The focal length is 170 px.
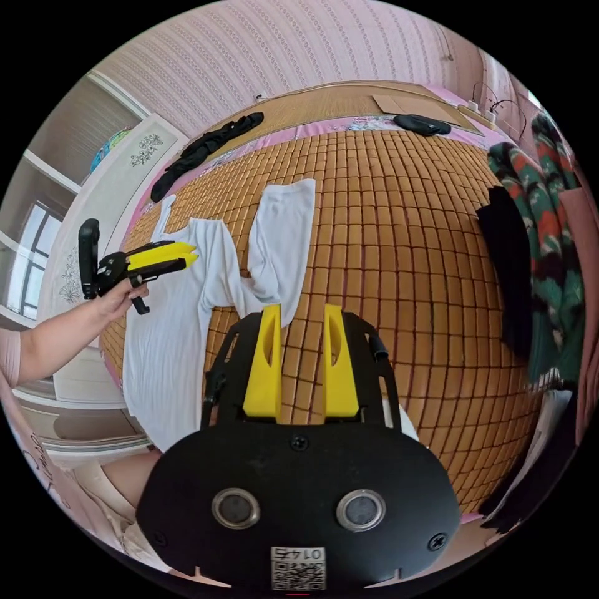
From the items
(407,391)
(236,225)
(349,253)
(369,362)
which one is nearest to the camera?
(369,362)

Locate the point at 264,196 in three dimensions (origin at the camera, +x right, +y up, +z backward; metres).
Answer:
(-0.077, 0.229, -0.327)

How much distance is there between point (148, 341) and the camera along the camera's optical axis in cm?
37.2

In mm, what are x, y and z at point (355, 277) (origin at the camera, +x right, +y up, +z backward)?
(75, 37, -233)

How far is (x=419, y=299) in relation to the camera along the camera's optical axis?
0.643ft

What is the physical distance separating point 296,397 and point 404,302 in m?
0.191

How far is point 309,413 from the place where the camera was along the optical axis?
20.6 centimetres

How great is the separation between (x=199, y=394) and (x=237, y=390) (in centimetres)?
30.0

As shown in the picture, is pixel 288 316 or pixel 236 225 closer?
pixel 288 316

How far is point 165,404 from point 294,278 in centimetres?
41.8

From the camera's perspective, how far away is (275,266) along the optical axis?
27.9 cm

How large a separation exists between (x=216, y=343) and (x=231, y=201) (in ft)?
1.102

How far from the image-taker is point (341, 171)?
28.9 cm

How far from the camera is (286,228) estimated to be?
29.1 centimetres

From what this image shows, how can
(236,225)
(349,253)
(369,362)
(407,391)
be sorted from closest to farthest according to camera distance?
(369,362)
(407,391)
(349,253)
(236,225)

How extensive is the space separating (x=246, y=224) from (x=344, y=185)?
21.1 centimetres

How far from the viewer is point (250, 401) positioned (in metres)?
0.060

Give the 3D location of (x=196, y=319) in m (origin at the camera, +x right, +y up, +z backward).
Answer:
(-0.210, -0.032, -0.316)

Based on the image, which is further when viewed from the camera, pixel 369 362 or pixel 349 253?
pixel 349 253

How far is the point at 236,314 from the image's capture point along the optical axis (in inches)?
11.26

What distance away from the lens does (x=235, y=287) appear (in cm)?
28.8

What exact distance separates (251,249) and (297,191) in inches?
5.86

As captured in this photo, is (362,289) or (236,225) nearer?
(362,289)
